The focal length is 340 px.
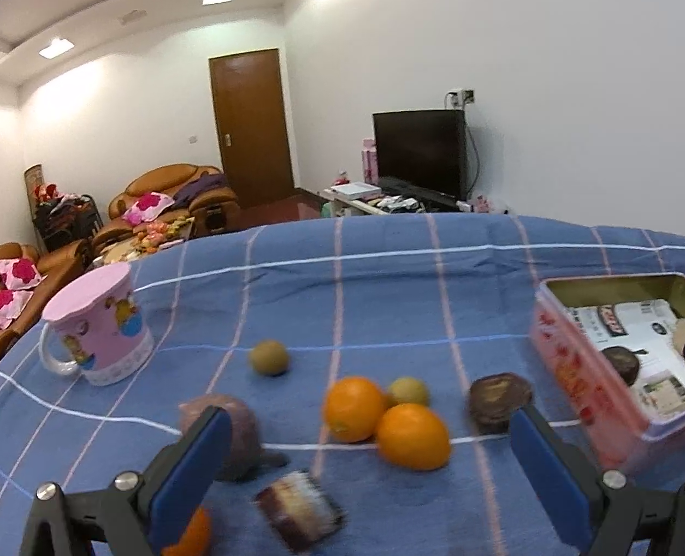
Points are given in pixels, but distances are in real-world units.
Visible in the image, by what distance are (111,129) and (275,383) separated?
173.81 inches

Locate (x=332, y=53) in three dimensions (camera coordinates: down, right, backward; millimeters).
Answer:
(-2061, -130, -2563)

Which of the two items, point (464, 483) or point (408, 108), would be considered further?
point (408, 108)

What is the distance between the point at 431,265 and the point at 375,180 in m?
2.068

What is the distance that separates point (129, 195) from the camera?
3151 mm

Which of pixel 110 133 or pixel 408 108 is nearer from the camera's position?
pixel 408 108

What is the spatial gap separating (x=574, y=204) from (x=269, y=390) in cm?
131.9

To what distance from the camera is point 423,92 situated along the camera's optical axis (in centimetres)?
170.6

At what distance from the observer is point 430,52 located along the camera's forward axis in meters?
1.533

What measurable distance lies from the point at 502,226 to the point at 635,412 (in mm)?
224

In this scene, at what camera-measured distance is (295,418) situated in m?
0.197

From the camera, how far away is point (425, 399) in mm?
180

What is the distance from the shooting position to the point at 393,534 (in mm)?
121

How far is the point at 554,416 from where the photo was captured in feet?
0.540

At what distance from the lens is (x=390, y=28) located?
68.74 inches

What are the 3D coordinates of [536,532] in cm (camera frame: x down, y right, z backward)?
(11.8, 9.0, -10.3)

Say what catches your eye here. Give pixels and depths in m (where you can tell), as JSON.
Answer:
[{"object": "pink tin", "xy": [571, 356], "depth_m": 0.172}, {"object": "purple fruit", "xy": [237, 432]}, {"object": "dark brown fruit", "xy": [500, 400], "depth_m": 0.163}, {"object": "pink mug", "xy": [106, 323], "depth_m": 0.230}, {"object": "blue checked cloth", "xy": [379, 280], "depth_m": 0.295}]

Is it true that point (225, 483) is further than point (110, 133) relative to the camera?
No
